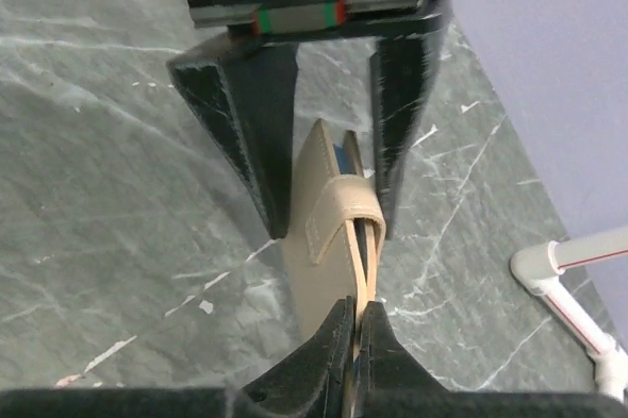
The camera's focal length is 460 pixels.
To bring the tool in line with the flat tan rectangular card holder at (314, 182), nudge it left.
The camera sees the flat tan rectangular card holder at (314, 182) at a depth of 19.2 centimeters.
